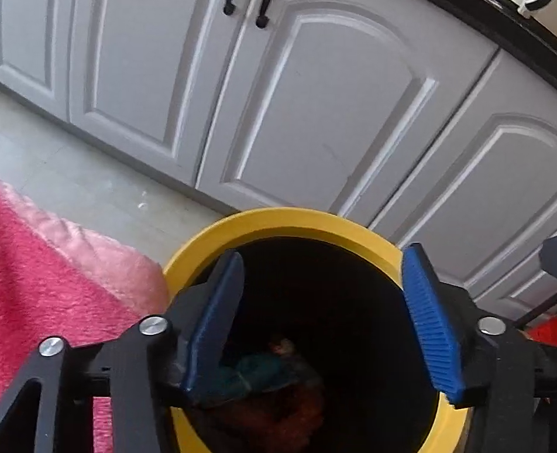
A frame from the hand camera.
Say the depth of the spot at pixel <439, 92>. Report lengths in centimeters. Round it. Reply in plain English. I'd estimate 52 cm.
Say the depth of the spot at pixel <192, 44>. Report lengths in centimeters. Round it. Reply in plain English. I'd estimate 58 cm.
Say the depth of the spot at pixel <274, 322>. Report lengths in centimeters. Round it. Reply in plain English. I'd estimate 44 cm.
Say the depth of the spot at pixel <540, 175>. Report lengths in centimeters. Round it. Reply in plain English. I'd estimate 56 cm.
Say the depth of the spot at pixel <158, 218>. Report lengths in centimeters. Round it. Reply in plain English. I'd estimate 88 cm.
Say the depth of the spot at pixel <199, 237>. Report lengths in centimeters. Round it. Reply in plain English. I'd estimate 28 cm.
